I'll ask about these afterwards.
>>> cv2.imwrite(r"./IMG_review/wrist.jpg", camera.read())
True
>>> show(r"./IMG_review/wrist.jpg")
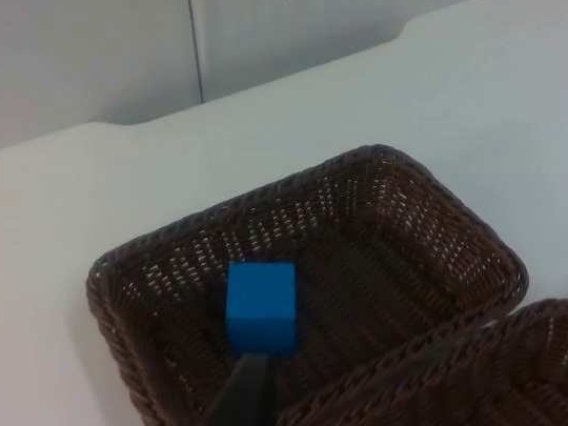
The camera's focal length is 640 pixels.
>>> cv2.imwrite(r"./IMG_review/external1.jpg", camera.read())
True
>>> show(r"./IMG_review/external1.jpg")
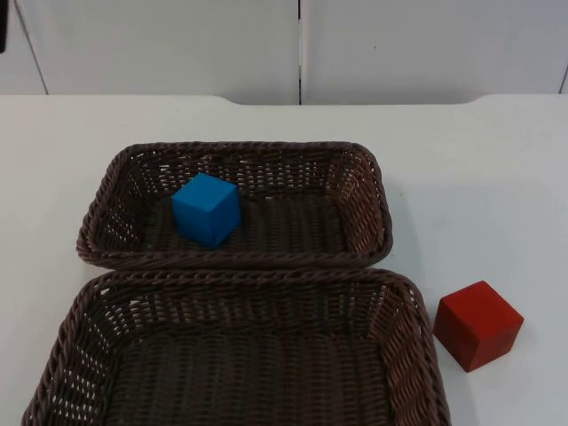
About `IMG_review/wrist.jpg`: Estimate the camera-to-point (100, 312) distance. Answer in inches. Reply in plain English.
Roughly 17.7 inches.
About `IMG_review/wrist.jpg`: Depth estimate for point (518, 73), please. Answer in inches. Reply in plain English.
Its depth is about 29.8 inches.
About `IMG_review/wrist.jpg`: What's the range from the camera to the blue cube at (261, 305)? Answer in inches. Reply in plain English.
Estimated at 17.9 inches.
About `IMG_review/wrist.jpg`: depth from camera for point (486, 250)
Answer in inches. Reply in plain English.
The depth is 19.6 inches.
